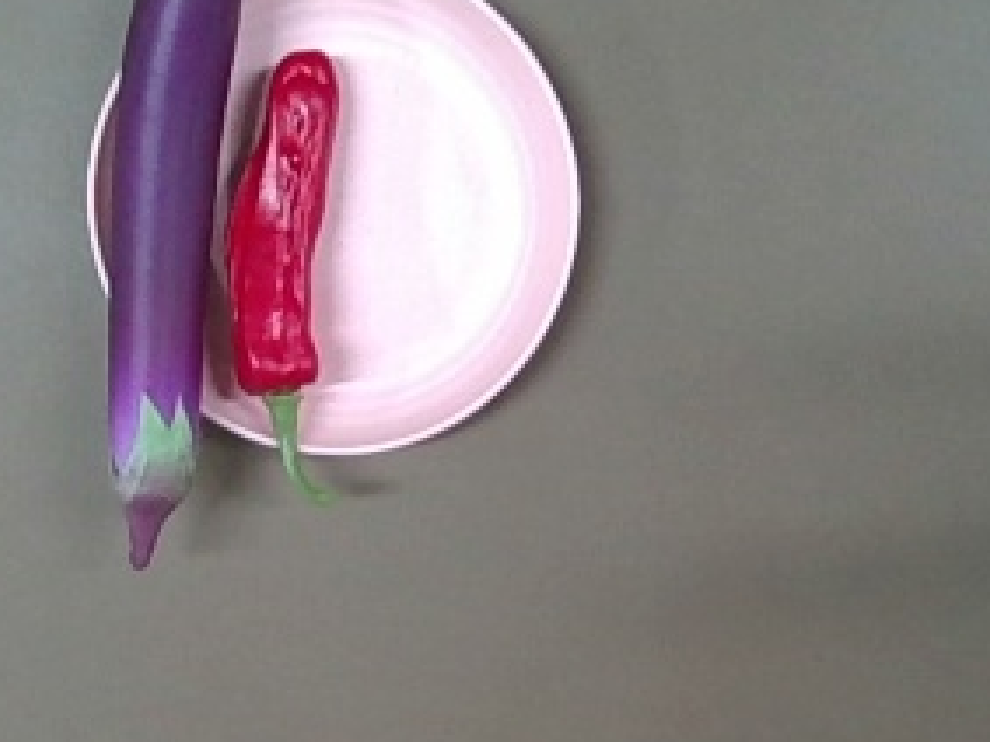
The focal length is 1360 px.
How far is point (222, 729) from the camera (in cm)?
61.9
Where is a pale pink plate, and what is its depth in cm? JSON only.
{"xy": [449, 232], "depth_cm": 56.3}
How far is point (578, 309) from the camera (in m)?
0.571
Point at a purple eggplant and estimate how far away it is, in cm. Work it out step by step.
Location: (180, 50)
Endpoints: (110, 224), (211, 234)
Span in the image = sqrt((211 - 110)^2 + (234 - 224)^2) = 101 px
Actual span ≈ 3.9 cm
Depth = focal length * actual span / span in the image = 1360 * 3.9 / 101 = 52.5 cm
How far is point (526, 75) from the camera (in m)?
0.532
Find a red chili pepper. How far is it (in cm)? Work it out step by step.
Location: (288, 173)
Endpoints: (276, 427), (286, 56)
Span in the image = sqrt((286 - 276)^2 + (427 - 56)^2) = 371 px
Actual span ≈ 14.5 cm
Depth = focal length * actual span / span in the image = 1360 * 14.5 / 371 = 53.2 cm
